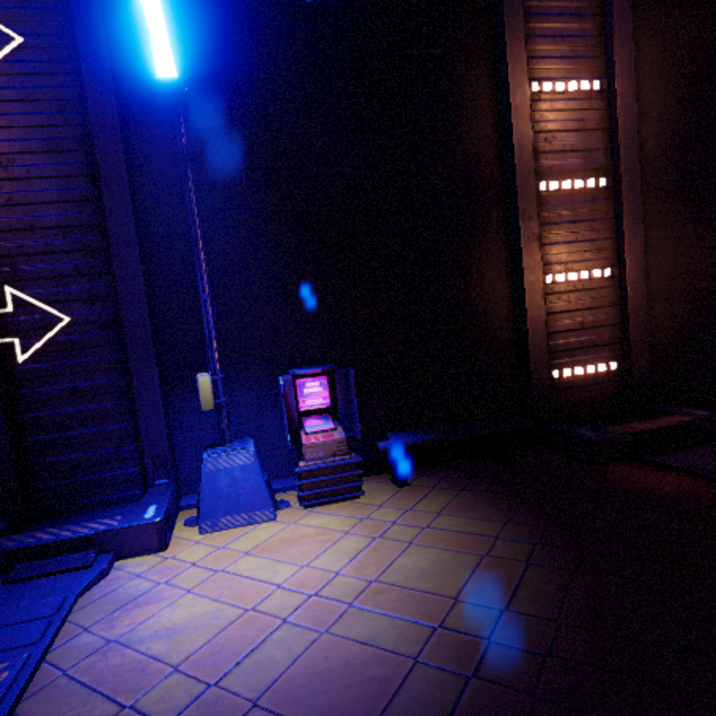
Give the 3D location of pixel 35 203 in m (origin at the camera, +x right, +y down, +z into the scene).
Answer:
(-4.68, -2.23, 7.22)

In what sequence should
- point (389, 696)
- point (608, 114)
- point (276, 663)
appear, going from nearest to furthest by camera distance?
point (389, 696)
point (276, 663)
point (608, 114)

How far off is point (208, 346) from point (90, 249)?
2.40m

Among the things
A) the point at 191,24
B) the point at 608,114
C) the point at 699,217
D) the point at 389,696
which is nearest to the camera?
the point at 389,696

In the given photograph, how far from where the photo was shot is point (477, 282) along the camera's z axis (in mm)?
9145

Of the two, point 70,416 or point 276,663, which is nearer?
point 276,663

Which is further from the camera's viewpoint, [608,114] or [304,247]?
[608,114]

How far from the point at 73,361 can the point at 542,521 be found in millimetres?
6895

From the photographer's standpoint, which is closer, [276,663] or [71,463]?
[276,663]

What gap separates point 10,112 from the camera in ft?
23.2

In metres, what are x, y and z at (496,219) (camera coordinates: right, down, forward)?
(2.47, -2.49, 9.16)

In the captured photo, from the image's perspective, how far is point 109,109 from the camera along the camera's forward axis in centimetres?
718

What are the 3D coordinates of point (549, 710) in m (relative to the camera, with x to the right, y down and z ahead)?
(1.26, 2.32, 3.30)

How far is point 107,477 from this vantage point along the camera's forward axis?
765cm

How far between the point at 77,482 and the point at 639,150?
11.5m

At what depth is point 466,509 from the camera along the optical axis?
6.66 meters

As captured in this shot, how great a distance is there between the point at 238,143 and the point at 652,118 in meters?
7.79

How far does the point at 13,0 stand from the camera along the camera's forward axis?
7025mm

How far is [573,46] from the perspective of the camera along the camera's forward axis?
9.11 metres

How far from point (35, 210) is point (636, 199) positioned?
1000 cm

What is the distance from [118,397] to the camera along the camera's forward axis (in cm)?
763

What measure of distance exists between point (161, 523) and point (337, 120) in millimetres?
6715

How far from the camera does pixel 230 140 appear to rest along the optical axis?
799cm
